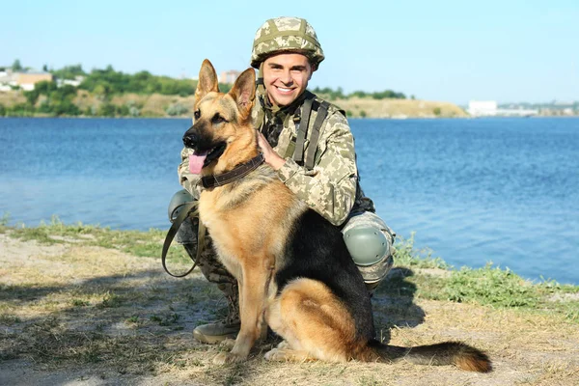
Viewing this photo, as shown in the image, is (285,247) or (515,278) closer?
(285,247)

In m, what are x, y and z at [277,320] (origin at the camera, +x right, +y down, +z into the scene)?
(-0.08, 0.88, 4.36)

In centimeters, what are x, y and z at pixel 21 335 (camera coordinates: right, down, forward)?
(-203, 108, 481)

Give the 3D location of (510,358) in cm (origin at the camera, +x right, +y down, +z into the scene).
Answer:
(162, 121, 463)

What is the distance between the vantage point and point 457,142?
56406mm

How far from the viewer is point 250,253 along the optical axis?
427 centimetres

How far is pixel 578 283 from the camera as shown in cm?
944

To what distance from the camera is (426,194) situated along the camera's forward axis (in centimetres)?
1994

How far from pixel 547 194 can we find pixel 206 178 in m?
18.1

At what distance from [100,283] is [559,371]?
4.65 meters

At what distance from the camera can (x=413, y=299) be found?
661 cm

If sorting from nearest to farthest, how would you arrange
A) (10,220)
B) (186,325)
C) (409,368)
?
(409,368), (186,325), (10,220)

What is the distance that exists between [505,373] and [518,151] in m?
42.7

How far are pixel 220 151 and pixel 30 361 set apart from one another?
1.91 m

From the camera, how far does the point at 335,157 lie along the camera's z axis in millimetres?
4895

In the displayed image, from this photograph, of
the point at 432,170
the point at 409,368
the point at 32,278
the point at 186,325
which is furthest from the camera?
the point at 432,170

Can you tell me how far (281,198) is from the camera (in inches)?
177

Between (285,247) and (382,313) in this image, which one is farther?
(382,313)

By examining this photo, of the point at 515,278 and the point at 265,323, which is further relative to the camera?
the point at 515,278

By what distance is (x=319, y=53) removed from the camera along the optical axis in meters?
5.23

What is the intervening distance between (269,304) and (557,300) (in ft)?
12.4

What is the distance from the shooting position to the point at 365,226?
16.0 ft

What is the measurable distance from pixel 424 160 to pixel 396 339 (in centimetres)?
3151
